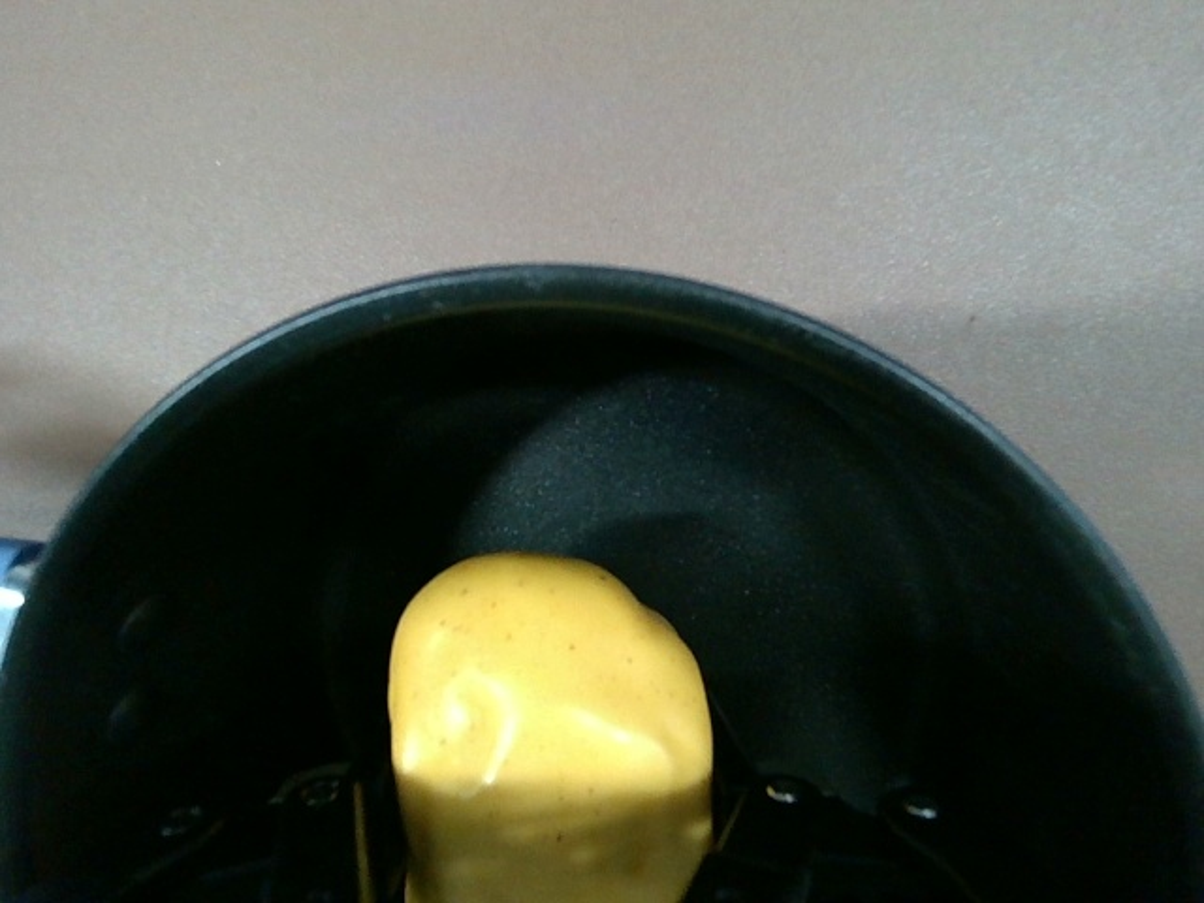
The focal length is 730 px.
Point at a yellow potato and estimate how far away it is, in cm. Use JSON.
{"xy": [548, 723], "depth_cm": 11.1}
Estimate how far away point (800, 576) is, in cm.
16.2
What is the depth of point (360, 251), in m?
0.172
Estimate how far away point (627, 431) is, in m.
0.163
